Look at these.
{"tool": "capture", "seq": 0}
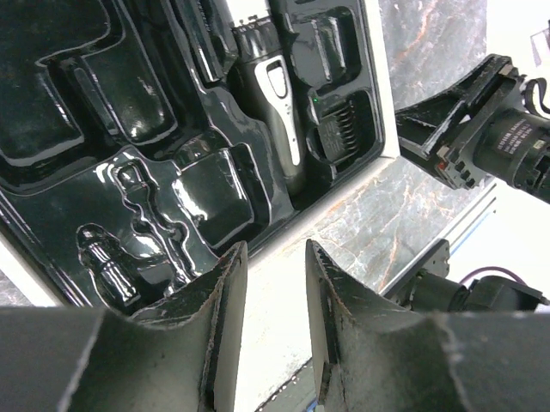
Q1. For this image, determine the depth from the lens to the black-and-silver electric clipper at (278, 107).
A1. The camera's distance to the black-and-silver electric clipper at (278, 107) comes out to 220 mm.

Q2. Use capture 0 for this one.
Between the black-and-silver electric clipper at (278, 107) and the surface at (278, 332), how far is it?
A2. Between the surface at (278, 332) and the black-and-silver electric clipper at (278, 107), the distance is 223 mm.

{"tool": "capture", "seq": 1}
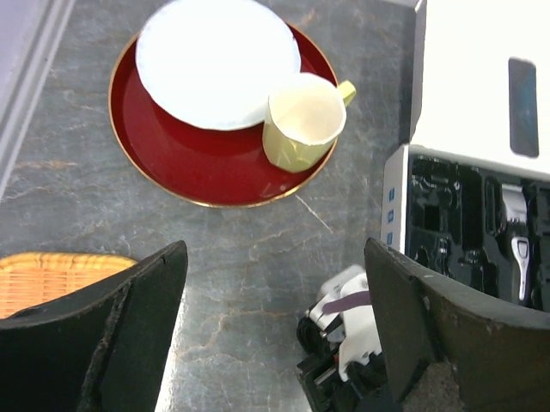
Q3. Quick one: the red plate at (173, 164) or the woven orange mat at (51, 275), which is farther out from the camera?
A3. Measured from the camera, the farther of the woven orange mat at (51, 275) and the red plate at (173, 164) is the red plate.

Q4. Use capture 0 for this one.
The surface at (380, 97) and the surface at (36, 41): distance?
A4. As the crow flies, the surface at (380, 97) to the surface at (36, 41) is 228 mm.

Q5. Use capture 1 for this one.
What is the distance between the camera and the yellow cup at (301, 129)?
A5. From the lens, the yellow cup at (301, 129) is about 406 mm away.

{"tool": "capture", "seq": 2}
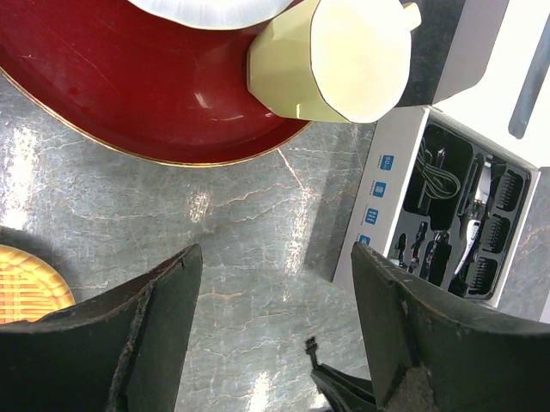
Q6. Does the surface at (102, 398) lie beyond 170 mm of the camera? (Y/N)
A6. N.

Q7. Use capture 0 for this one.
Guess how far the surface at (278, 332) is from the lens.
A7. The camera sees the surface at (278, 332) at a depth of 336 mm.

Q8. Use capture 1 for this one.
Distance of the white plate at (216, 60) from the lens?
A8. Seen from the camera, the white plate at (216, 60) lies at a depth of 454 mm.

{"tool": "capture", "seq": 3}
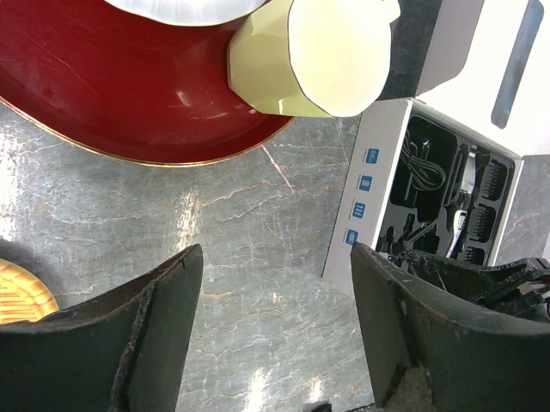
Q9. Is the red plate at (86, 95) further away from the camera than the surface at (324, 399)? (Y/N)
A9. N.

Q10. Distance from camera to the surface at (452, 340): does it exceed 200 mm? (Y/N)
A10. N.

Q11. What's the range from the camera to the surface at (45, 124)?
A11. The surface at (45, 124) sits 204 mm from the camera.

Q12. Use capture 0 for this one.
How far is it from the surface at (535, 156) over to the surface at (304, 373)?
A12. The estimated distance from the surface at (304, 373) to the surface at (535, 156) is 304 mm.

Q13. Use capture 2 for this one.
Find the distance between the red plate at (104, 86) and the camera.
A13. Relative to the camera, the red plate at (104, 86) sits at a depth of 234 mm.

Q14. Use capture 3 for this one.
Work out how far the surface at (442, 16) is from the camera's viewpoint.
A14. The surface at (442, 16) has a depth from the camera of 308 mm.

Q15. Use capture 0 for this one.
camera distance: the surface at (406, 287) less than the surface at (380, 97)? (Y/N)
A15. N.

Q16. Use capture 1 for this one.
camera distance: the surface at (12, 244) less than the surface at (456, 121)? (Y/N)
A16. Y.

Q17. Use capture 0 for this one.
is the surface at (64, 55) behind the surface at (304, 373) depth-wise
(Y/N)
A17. N.

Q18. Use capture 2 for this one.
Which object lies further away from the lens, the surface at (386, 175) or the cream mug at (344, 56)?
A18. Measured from the camera, the farther of the surface at (386, 175) and the cream mug at (344, 56) is the surface at (386, 175).

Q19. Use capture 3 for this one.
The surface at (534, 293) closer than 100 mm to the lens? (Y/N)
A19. N.

